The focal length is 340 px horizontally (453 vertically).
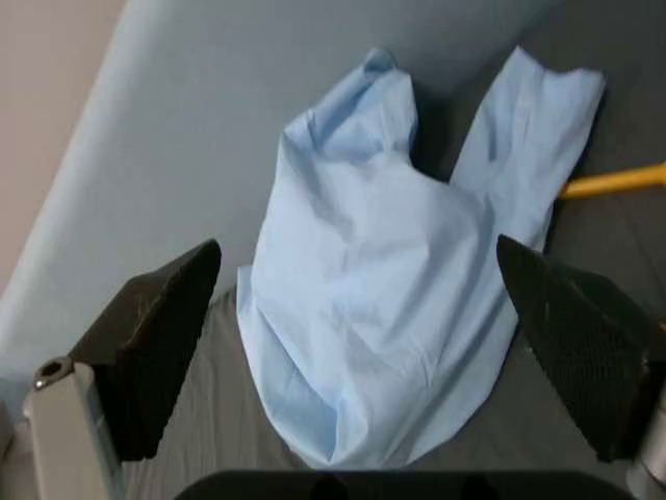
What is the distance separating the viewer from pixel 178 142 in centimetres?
54.0

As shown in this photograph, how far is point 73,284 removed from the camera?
0.774m

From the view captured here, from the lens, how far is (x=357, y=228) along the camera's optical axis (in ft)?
1.172

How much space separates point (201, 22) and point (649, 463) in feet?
1.622

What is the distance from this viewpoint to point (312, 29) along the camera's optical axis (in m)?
0.438

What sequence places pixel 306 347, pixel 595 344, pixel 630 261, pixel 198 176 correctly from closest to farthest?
pixel 595 344
pixel 630 261
pixel 306 347
pixel 198 176

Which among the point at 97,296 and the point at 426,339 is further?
the point at 97,296

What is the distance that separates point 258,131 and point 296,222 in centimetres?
18.0

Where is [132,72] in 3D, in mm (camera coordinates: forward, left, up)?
(474, 277, 190)

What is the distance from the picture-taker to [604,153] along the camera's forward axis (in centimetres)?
30.7

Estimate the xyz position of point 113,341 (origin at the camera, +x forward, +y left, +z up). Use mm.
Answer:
(78, 50, -15)

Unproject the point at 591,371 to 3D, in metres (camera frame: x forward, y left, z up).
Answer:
(0.082, -0.064, -0.022)

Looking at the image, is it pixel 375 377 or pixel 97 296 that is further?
pixel 97 296

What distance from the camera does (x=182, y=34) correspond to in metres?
0.438

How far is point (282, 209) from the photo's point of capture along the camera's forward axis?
43.1 centimetres

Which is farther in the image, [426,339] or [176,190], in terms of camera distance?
[176,190]

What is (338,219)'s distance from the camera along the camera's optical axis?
0.377 m

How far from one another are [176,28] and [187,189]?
0.223 metres

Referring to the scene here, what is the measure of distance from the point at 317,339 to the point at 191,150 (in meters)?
0.338

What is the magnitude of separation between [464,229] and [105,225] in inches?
25.96

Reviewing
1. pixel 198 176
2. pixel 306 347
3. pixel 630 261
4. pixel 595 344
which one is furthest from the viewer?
pixel 198 176

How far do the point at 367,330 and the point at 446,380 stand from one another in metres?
0.078

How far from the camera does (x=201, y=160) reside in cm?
56.7
